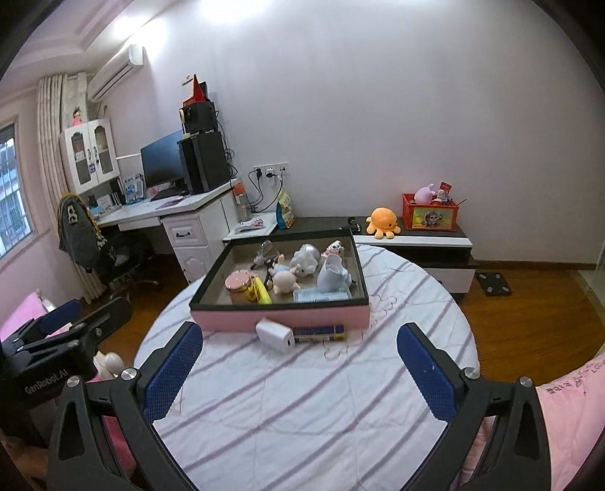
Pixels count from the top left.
In this photo, of point x=187, y=405 and point x=193, y=71, the one closer to the camera is point x=187, y=405.
From where the picture was taken, point x=158, y=303 is about 1.62m away.
The z-distance from the camera to point x=365, y=288 is 0.33m.
Point x=207, y=219 appears at a camera distance of 1.25m.
